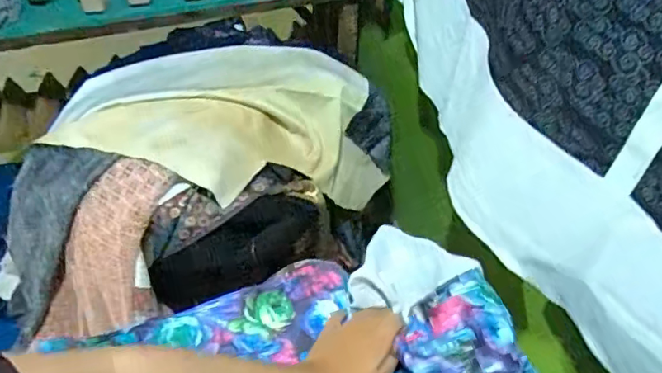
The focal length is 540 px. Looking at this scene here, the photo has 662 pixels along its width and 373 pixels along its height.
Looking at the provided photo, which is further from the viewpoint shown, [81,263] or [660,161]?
[81,263]

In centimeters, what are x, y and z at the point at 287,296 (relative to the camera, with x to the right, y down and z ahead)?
(-5.0, 12.8, 62.4)

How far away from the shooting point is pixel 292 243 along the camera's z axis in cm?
89.3

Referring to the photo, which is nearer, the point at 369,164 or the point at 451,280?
the point at 451,280

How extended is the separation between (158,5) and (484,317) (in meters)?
0.98

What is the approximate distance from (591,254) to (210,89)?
0.62 m

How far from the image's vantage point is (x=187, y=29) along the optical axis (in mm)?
1229

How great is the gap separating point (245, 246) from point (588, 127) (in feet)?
1.72

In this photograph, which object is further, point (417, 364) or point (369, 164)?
point (369, 164)

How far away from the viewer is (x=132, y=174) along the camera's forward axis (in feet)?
2.77

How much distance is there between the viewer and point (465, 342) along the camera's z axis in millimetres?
535

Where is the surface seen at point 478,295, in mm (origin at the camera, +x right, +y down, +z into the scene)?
(166, 122, 607)

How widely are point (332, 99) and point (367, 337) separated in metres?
0.54

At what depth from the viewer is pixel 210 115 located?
881 millimetres

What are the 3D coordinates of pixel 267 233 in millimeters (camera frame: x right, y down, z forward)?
(-102, 74, 855)

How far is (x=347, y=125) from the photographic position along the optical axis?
100.2 cm

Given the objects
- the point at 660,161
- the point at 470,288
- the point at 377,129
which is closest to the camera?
the point at 660,161

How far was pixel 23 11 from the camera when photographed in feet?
3.68

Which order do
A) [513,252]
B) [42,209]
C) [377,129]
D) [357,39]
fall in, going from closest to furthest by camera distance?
1. [513,252]
2. [42,209]
3. [377,129]
4. [357,39]

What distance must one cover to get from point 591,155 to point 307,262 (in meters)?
0.35

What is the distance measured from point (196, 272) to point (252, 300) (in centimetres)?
28.1

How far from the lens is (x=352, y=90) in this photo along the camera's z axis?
3.360ft

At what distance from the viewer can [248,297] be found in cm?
62.4
